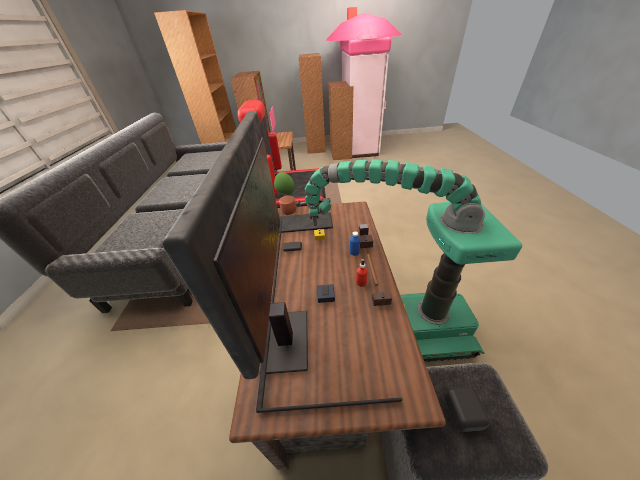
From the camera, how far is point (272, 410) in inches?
33.08

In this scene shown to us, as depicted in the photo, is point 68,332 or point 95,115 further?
point 95,115

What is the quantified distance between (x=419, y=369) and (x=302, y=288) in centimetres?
60.1

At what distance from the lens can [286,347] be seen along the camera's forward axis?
1.01 m

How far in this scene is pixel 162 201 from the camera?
94.42 inches

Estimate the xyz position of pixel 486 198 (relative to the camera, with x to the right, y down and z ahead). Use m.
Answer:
(2.018, -0.503, 3.077)

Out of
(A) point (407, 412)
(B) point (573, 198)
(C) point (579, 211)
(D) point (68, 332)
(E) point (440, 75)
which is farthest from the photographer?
(E) point (440, 75)

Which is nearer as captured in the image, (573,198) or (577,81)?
(573,198)

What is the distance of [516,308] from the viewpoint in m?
1.92

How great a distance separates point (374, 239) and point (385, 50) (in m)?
3.10

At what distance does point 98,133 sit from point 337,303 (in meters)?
3.67

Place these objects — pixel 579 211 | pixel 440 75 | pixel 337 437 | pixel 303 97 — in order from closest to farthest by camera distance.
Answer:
1. pixel 337 437
2. pixel 579 211
3. pixel 303 97
4. pixel 440 75

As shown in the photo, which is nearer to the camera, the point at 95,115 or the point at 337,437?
the point at 337,437

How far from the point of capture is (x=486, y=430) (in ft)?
2.82

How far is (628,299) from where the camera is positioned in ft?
6.29

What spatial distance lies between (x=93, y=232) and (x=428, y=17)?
5.18 metres

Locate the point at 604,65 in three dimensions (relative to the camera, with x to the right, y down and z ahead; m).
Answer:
(4.094, -2.511, 3.653)

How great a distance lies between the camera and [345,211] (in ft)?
5.71

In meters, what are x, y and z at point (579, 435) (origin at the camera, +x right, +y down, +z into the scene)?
(1.359, 1.024, 1.329)

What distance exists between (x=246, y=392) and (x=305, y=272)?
1.955 feet

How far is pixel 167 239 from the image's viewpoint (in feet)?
0.99

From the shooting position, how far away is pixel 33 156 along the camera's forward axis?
2.37 metres

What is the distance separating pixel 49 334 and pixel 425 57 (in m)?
5.86
